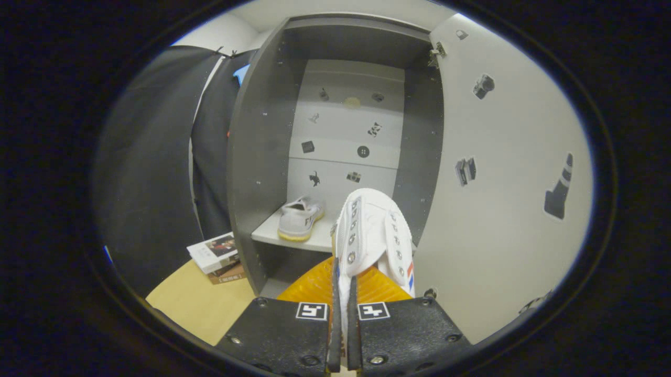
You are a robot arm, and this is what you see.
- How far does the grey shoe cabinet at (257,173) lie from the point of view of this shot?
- Relative to the camera, the grey shoe cabinet at (257,173) sits at a depth of 318 mm.
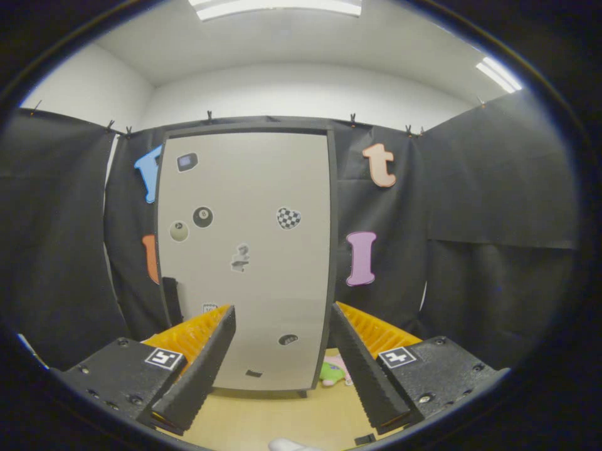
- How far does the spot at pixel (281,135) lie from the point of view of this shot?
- Relative to the camera, the spot at pixel (281,135) sits at a depth of 387 mm.
